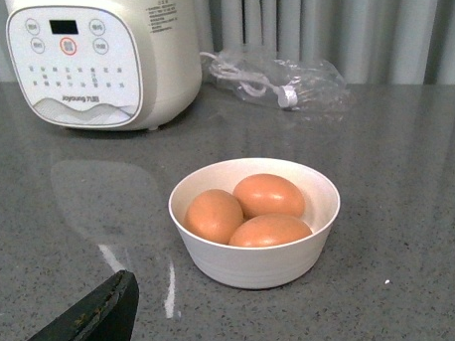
**Question:** Distance of the white bowl at pixel (x=245, y=267) from the gripper fingertips? Use a full sentence.
**Answer:** The white bowl at pixel (x=245, y=267) is located 0.145 m from the end effector's fingertips.

**Question:** Sideways adjustment for the smooth orange-brown egg at pixel (x=263, y=193)? Use a full sentence.
**Answer:** Relative to the jaws, the side-to-side position of the smooth orange-brown egg at pixel (x=263, y=193) is 0.005 m to the left.

**Question:** From the tips of the fingers, how far forward along the approach axis is the smooth orange-brown egg at pixel (x=263, y=193)? Use a full sentence.
**Answer:** Looking down the gripper's axis, the fingertips are behind the smooth orange-brown egg at pixel (x=263, y=193) by 0.183 m.

